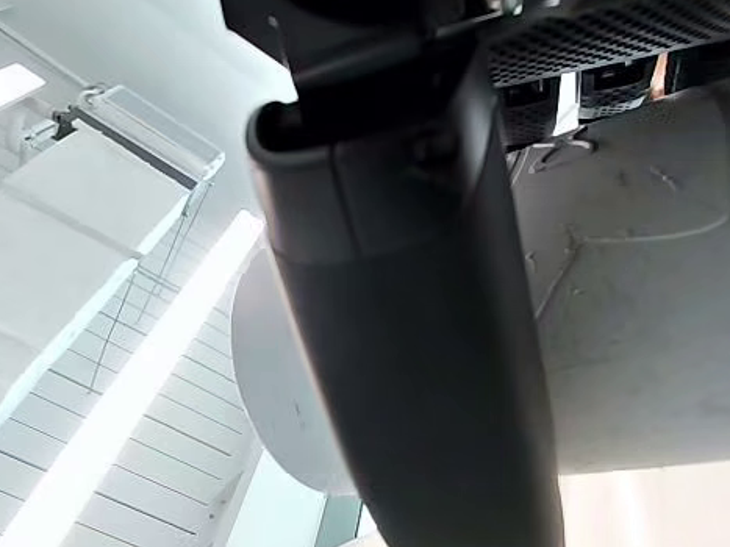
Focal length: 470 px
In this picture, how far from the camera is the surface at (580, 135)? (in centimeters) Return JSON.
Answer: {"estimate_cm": 8.6}
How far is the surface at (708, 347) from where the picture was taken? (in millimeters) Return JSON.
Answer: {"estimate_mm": 67}
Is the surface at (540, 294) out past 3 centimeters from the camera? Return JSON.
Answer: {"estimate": true}
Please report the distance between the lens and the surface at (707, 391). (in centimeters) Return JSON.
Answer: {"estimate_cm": 6.8}
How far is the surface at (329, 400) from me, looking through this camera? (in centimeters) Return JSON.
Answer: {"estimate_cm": 6.2}
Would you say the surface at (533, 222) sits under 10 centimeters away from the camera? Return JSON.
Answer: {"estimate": true}
